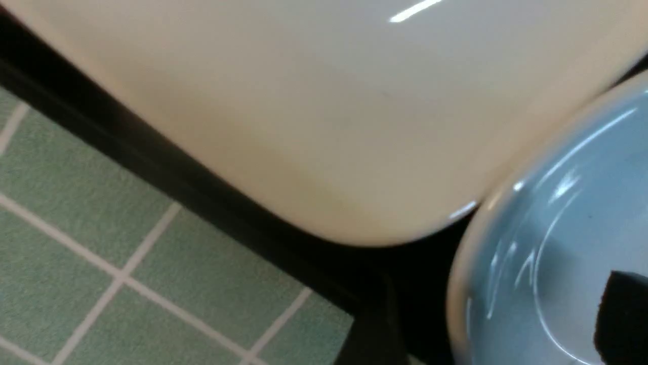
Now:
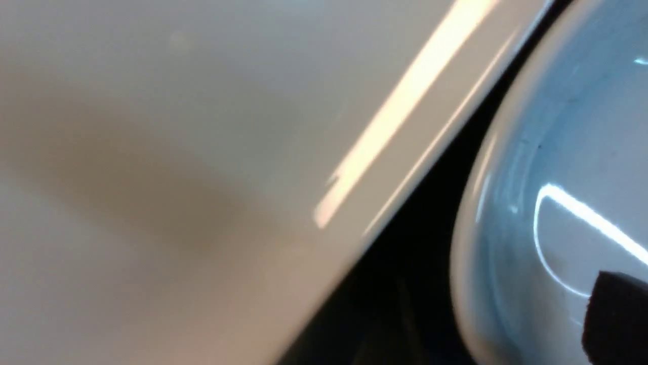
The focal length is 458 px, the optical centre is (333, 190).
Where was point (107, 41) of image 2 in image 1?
out of view
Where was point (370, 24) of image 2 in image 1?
out of view
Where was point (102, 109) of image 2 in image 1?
out of view
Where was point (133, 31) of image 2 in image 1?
out of view
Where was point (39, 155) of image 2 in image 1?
out of view
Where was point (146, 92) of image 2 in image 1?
out of view
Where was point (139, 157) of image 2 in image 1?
out of view
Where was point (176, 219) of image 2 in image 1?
out of view
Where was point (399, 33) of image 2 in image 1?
out of view
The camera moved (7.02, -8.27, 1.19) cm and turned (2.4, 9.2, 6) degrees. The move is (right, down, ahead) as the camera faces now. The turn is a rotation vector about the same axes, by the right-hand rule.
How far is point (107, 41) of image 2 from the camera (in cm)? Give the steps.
Same point in image 1: out of view, so can't triangulate
Estimated depth ≈ 9.5 cm
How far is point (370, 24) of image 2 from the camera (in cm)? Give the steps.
Same point in image 1: out of view, so can't triangulate
Estimated depth ≈ 10.7 cm
